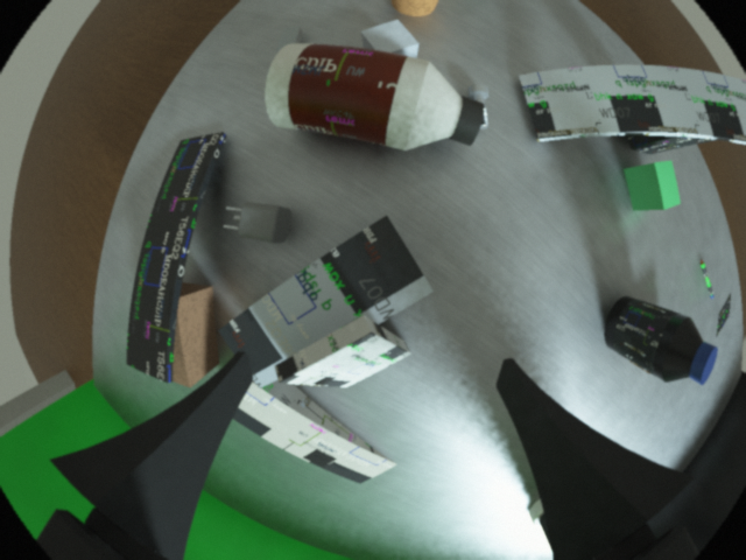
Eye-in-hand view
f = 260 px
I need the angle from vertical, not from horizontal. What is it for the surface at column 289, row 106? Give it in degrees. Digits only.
36
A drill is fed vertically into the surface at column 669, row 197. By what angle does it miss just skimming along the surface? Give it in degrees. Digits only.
90
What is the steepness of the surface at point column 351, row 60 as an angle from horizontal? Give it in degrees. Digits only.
10
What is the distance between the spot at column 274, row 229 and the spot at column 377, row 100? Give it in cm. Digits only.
9.6
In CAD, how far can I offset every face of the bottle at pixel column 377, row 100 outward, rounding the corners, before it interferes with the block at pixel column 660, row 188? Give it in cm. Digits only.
17.0
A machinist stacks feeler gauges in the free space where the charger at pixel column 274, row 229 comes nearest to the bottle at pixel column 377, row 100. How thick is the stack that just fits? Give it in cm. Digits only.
5.2
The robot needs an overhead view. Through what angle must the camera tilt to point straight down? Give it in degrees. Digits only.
10
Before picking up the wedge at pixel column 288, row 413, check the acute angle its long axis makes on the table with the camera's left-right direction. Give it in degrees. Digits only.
46
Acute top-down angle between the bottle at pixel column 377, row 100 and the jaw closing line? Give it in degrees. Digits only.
14
